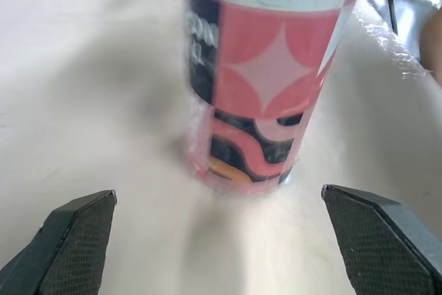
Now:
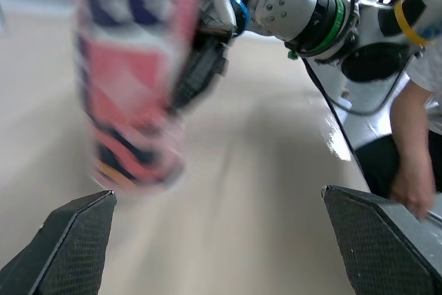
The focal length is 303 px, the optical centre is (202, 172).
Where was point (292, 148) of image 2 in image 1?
[356, 65]
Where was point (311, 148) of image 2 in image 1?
[379, 64]
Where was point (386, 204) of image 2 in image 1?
on the gripper
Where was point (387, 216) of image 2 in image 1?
on the gripper
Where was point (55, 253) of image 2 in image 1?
on the gripper
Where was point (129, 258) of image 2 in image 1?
[192, 210]
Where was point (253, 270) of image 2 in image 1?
hidden
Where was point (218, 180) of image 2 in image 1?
hidden
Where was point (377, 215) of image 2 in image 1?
on the gripper
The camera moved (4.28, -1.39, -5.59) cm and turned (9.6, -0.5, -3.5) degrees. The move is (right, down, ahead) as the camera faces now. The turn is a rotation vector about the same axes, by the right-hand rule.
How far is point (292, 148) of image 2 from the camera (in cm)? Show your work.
In image 1: (356, 65)
Lens distortion: small
Corrected for the turn = (356, 65) rotated by (-9.6, 0.5, 3.5) degrees = (358, 128)
Disparity in x = 358 − 292 = 66 px
Pixels from centre = 358 − 202 = 156 px
Depth = (focal length × move right − pixels from centre × move ahead) / disparity = (303 × 4.28 − 156 × (-5.59)) / 66 = (1296.84 − (-872.04)) / 66 = 2168.88 / 66 = 32.9 cm
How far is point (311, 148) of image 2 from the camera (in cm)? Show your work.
In image 1: (379, 64)
Lens distortion: small
Corrected for the turn = (379, 64) rotated by (-9.6, 0.5, 3.5) degrees = (380, 129)
Disparity in x = 380 − 311 = 69 px
Pixels from centre = 380 − 202 = 178 px
Depth = (focal length × move right − pixels from centre × move ahead) / disparity = (303 × 4.28 − 178 × (-5.59)) / 69 = (1296.84 − (-995.02)) / 69 = 2291.86 / 69 = 33.2 cm
